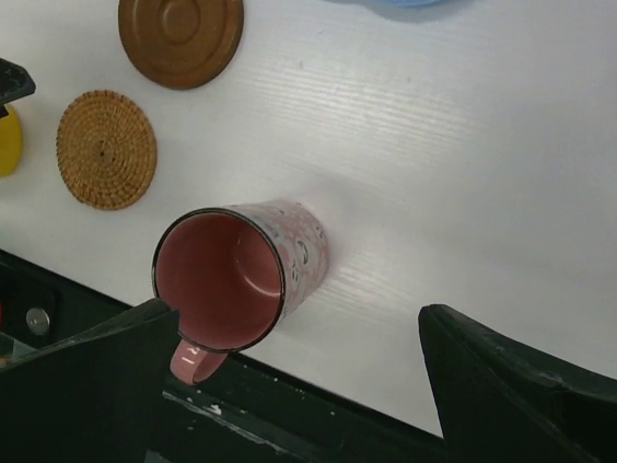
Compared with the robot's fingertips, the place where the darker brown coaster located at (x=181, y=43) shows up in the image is higher.
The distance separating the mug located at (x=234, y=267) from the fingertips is 22 centimetres.
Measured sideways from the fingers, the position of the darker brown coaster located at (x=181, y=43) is 10 centimetres left.
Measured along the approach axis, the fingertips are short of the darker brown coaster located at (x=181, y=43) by 28 centimetres.
